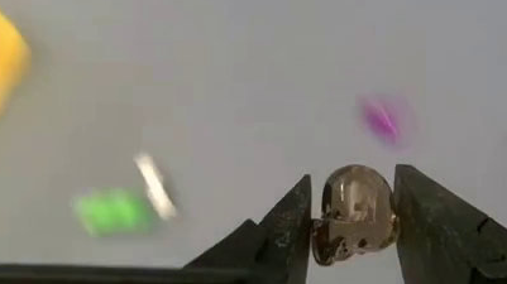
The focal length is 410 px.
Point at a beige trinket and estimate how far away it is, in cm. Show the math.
Pixel: (354, 215)
Edges: (337, 171), (360, 252)
Apparent size = sqrt((360 - 337)^2 + (252 - 171)^2) = 84 px
True size: about 1.9 cm
Depth = focal length * true size / apparent size = 410 * 1.9 / 84 = 9.3 cm
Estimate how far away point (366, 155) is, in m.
0.207
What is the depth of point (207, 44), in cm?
25.0
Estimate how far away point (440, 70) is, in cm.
21.6
